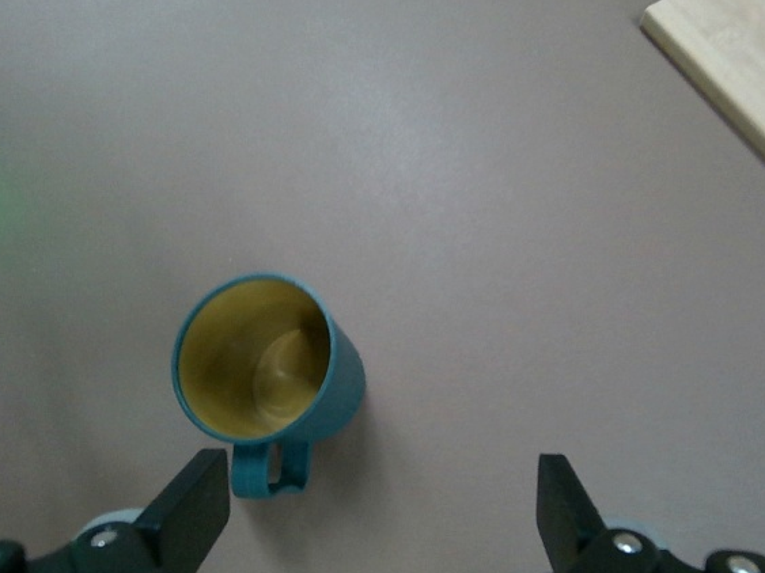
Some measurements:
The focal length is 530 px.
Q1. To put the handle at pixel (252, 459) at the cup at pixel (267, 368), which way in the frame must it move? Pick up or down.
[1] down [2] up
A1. 2

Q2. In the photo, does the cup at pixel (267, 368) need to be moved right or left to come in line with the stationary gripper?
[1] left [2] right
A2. 2

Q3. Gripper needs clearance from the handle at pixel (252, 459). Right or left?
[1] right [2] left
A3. 1

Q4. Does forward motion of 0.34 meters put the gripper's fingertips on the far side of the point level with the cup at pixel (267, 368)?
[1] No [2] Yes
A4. 2

